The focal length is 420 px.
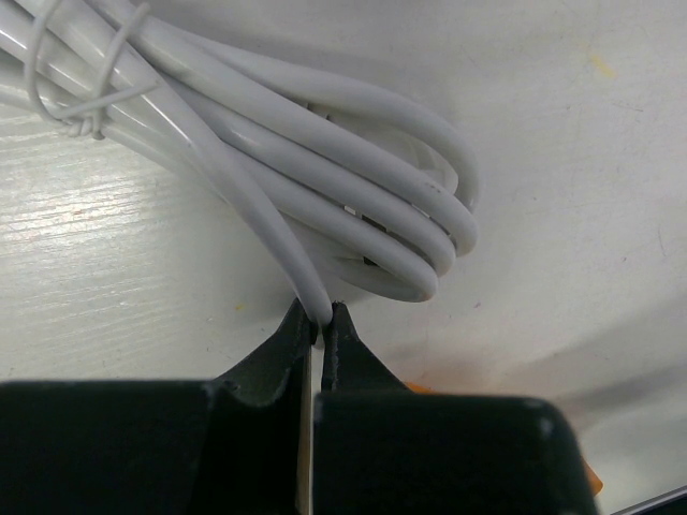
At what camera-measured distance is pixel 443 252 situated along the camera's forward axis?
120 mm

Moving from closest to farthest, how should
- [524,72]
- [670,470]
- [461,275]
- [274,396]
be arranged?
[274,396], [524,72], [461,275], [670,470]

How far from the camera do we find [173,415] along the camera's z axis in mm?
33

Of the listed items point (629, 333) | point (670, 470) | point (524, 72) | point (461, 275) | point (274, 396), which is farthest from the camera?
point (670, 470)

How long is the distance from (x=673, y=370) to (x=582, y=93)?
208 mm

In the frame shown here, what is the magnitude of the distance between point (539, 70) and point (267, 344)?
0.114m

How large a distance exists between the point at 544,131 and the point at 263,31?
96mm

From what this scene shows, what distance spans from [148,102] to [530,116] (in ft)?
0.372

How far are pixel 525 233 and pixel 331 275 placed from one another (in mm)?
78

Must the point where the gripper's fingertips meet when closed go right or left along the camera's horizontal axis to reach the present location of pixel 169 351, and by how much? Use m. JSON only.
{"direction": "left", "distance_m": 0.055}

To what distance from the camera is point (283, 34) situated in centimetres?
10.5

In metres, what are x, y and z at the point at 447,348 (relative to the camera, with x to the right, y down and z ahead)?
(0.046, 0.039, 0.185)

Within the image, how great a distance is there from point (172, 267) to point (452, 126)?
3.84 inches

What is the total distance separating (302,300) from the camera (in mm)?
122

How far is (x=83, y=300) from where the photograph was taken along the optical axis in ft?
0.421

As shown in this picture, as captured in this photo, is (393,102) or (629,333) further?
(629,333)

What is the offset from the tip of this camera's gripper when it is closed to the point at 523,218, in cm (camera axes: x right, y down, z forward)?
(7.4, -3.3, 0.8)

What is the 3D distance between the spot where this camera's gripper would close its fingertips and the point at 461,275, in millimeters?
56

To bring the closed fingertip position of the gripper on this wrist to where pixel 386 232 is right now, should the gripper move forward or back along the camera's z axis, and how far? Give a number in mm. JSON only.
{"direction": "back", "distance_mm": 30}

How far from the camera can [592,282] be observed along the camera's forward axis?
0.188 m

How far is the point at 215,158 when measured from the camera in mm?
96

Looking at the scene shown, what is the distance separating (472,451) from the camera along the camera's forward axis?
3.1cm

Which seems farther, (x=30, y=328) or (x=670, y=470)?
(x=670, y=470)

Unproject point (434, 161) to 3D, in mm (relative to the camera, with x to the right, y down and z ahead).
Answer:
(29, -31, 133)

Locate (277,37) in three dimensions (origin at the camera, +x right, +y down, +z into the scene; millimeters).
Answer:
(-16, -56, 105)

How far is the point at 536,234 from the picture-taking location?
16.4 centimetres

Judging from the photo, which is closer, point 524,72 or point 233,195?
point 233,195
